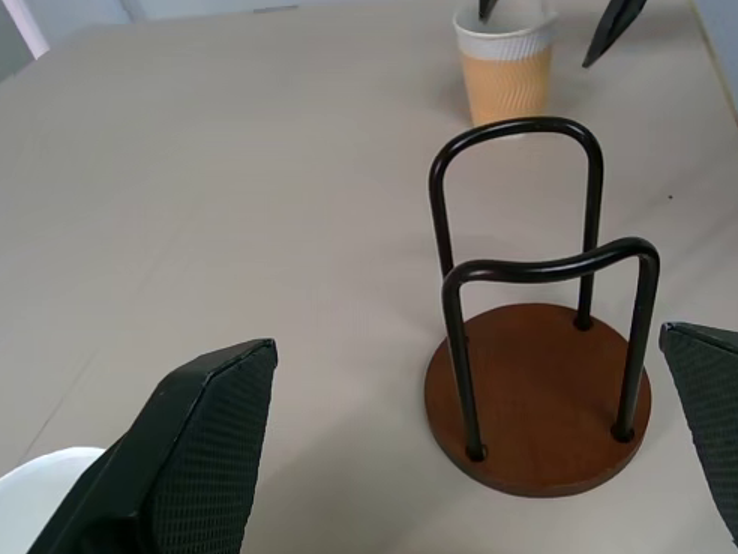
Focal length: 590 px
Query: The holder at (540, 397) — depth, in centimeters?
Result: about 24.5 cm
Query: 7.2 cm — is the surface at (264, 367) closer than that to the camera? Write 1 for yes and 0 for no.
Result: 0
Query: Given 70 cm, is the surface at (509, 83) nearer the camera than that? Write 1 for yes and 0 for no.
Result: 1
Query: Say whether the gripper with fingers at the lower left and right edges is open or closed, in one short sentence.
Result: The gripper is open.
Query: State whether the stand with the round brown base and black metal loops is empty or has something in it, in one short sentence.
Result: The stand is empty.
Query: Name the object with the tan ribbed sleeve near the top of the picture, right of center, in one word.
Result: Cup
